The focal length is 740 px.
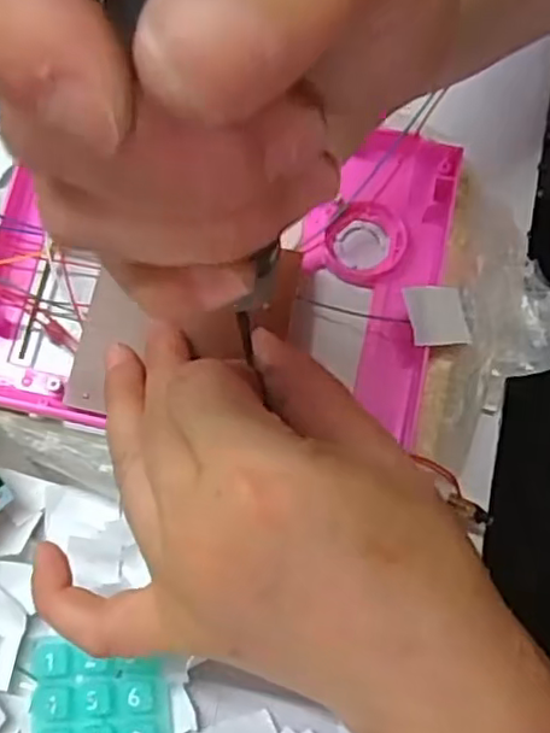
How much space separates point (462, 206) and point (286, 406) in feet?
0.396

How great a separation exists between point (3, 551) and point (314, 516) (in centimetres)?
14.2

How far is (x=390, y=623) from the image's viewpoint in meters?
0.187

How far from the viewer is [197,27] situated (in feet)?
0.293

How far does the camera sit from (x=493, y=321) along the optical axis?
11.06 inches

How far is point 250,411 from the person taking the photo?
0.642ft

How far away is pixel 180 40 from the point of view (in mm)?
88

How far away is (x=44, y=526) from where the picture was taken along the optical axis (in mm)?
272

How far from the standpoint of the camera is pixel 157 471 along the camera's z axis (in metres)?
0.205

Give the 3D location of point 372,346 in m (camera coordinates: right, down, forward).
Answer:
(0.034, -0.007, 0.275)

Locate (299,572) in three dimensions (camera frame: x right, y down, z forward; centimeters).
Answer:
(0.5, 5.2, 18.5)

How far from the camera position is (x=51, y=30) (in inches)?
3.57

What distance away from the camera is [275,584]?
18.6 centimetres

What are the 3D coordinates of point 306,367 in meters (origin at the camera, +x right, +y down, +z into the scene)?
(0.009, 0.001, 0.238)
